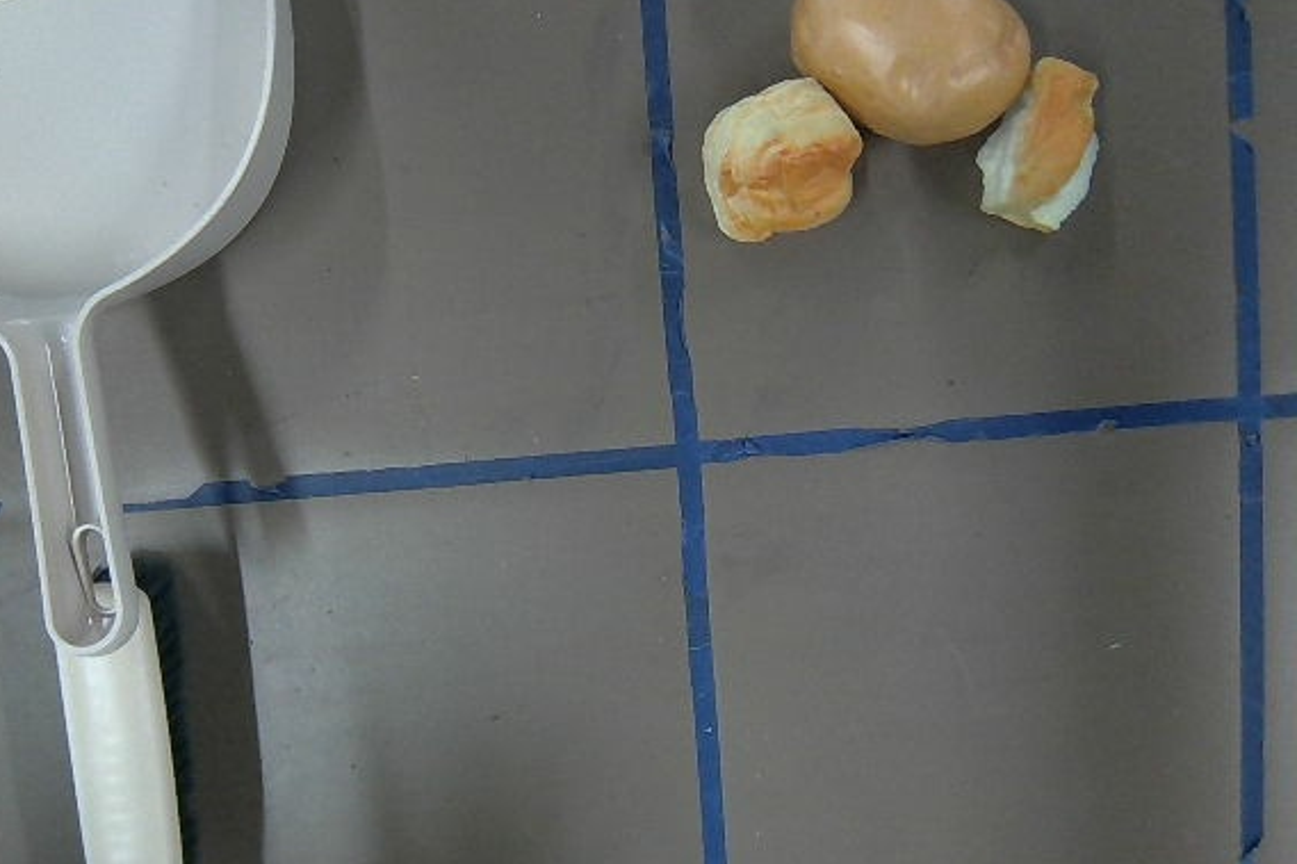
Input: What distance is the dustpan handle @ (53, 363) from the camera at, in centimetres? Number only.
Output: 39.4
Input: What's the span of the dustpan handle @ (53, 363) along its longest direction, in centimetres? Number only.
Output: 12.5
